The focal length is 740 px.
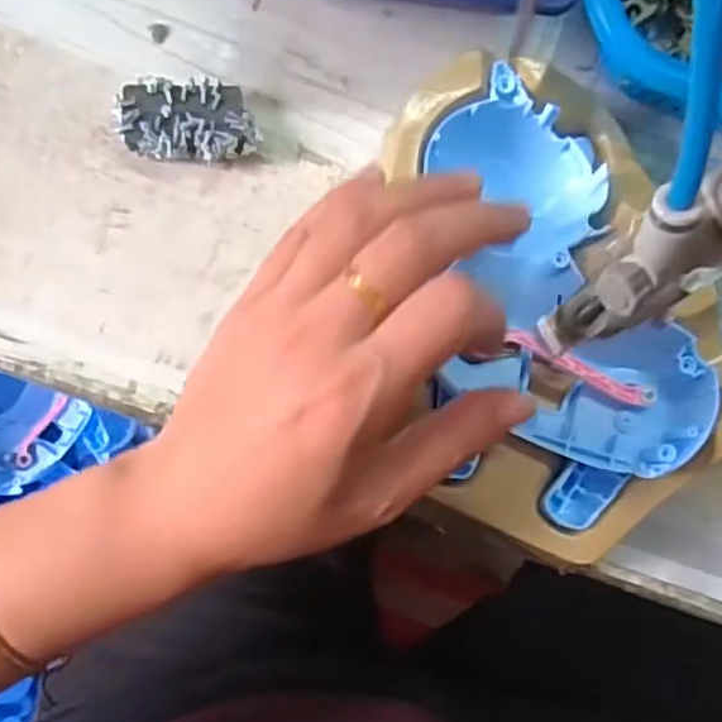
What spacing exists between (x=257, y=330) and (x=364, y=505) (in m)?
0.064

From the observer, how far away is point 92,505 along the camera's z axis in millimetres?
232

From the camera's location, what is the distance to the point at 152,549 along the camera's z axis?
0.229 metres

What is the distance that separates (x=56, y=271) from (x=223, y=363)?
13.0cm

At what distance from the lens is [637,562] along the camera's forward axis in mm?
330

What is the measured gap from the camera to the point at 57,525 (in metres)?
0.230

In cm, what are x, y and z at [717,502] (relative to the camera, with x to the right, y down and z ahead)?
(16.3, 6.6, 33.4)

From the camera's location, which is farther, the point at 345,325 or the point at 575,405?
the point at 575,405

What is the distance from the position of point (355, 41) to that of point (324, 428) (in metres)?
0.217

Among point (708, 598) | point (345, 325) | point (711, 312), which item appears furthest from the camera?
point (708, 598)

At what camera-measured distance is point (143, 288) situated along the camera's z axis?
1.083ft

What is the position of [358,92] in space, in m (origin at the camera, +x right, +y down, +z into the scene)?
(-0.001, -0.119, 0.354)

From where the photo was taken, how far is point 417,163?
0.295 metres

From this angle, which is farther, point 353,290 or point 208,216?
point 208,216

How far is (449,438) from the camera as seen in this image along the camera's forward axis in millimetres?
236

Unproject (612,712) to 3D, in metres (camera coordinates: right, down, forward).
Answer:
(0.160, 0.225, 0.451)

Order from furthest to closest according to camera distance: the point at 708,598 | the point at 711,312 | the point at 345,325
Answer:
the point at 708,598
the point at 711,312
the point at 345,325

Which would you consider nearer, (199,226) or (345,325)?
(345,325)

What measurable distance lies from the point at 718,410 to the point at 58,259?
277 mm

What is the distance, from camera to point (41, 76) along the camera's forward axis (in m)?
0.337

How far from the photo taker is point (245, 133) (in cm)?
33.0

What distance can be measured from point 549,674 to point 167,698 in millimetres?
243

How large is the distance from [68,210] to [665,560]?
307mm
